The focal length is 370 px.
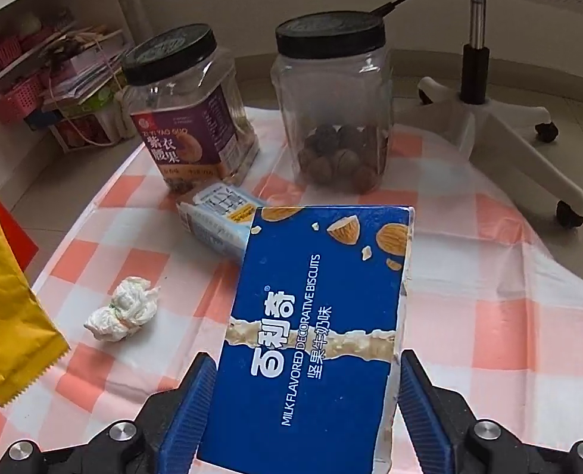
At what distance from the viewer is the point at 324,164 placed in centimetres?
34.5

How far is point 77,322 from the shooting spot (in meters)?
0.314

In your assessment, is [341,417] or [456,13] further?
[456,13]

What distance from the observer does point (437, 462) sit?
0.223 ft

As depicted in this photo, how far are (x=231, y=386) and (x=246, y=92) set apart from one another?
1208 millimetres

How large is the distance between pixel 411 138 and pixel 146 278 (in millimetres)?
326

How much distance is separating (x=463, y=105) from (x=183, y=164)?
531 mm

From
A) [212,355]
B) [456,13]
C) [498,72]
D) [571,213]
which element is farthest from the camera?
[498,72]

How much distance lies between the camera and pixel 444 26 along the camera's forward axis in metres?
0.924

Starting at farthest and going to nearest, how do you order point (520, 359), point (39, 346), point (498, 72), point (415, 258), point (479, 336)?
point (498, 72) → point (415, 258) → point (479, 336) → point (520, 359) → point (39, 346)

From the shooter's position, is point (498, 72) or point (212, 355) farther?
point (498, 72)

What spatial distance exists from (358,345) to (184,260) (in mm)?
268

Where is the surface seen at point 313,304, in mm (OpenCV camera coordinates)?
(7, 20, 108)

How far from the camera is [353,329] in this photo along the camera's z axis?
100 mm

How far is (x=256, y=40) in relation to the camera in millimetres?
1121

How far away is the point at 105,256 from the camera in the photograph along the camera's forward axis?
0.367 m

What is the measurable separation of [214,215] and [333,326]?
222 mm

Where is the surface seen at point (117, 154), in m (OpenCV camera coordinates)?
(-0.568, -0.279, 1.089)

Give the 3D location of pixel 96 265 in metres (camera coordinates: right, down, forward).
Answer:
(-0.213, 0.027, 0.360)

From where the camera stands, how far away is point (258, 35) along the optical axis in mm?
1106

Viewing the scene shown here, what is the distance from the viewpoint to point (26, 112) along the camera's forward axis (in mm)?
947

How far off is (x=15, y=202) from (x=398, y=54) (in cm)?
144.8

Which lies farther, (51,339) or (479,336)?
(479,336)
